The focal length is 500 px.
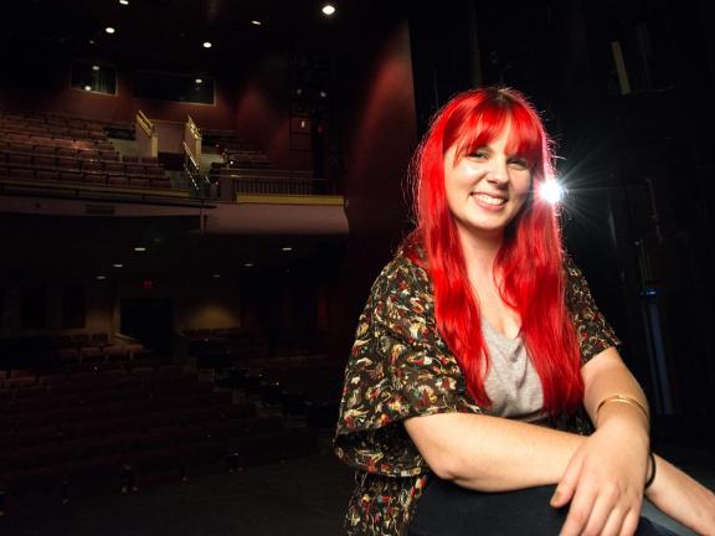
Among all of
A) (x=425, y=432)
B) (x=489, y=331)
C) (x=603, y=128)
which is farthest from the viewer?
(x=603, y=128)

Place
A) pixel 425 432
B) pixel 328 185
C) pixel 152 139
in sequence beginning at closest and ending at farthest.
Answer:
pixel 425 432 < pixel 328 185 < pixel 152 139

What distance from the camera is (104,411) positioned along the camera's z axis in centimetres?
622

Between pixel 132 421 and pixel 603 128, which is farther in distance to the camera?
pixel 132 421

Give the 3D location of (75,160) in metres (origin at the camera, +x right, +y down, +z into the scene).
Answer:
(-5.59, -2.13, 9.86)

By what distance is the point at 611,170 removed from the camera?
364 cm

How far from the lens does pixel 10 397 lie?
6.50 metres

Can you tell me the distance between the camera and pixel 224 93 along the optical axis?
16892 millimetres

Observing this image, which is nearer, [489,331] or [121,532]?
[489,331]

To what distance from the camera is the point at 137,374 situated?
26.0 feet

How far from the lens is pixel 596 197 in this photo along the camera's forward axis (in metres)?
3.67

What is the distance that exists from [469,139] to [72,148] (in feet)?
39.9

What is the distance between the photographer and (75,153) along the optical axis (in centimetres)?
1046

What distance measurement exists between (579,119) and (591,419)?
3.12 m

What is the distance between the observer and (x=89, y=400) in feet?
21.8

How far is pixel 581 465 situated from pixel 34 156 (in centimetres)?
1102

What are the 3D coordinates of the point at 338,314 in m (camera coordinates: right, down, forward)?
(-0.38, 0.92, 9.94)

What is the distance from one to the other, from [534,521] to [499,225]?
0.50 meters

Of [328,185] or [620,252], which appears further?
[328,185]

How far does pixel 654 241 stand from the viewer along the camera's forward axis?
13.2 ft

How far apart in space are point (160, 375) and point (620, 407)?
26.5 feet

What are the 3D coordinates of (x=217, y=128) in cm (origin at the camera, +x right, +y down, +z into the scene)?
(-469, -469, 1681)

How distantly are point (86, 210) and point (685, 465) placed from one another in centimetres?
859
